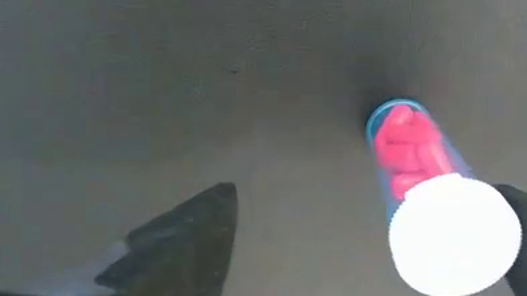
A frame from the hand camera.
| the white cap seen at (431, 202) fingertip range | 27 mm |
